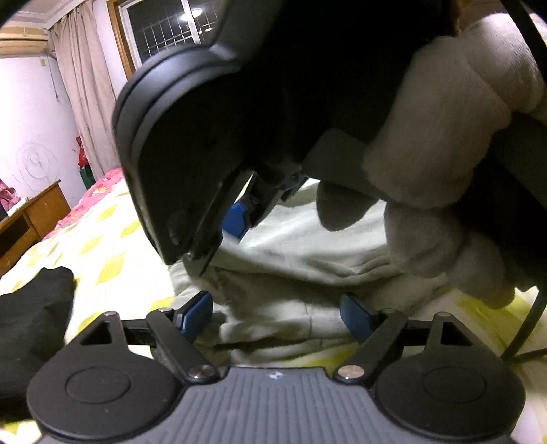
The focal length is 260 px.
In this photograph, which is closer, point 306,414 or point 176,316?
point 306,414

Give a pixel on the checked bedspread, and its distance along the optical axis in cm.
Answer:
(109, 245), 34.9 cm

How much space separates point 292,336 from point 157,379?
9.7cm

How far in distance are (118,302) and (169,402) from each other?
23.9 centimetres

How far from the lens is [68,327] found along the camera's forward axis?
0.220 m

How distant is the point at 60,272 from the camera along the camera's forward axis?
0.282 m

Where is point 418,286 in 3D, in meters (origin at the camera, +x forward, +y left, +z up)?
(0.138, -0.089, -0.033)

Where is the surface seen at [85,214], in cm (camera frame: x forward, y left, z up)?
(56.2, 53.1, 5.5)

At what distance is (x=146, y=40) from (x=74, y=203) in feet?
5.591

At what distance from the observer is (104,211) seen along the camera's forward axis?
19.32 inches

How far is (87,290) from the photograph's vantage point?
269 mm

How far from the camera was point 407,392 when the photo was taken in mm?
46

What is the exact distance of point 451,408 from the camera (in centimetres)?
3.6

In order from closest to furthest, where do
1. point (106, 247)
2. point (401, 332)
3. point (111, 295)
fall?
point (401, 332) < point (111, 295) < point (106, 247)

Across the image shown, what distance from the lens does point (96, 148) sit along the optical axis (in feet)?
5.819

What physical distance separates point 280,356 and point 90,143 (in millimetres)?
2499

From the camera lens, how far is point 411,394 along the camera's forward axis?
0.147 ft

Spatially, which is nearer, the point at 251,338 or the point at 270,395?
the point at 270,395

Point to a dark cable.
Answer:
[527,328]
